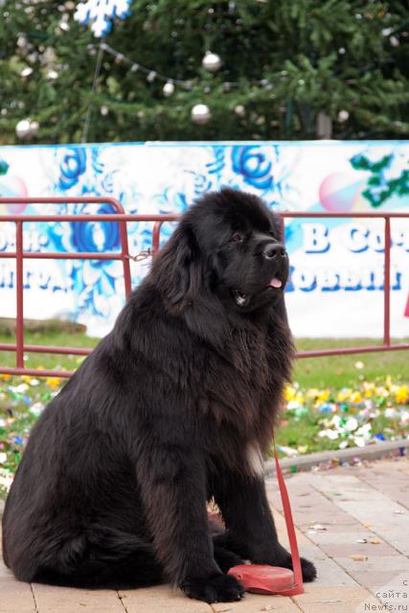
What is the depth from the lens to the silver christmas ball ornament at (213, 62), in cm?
1572.7
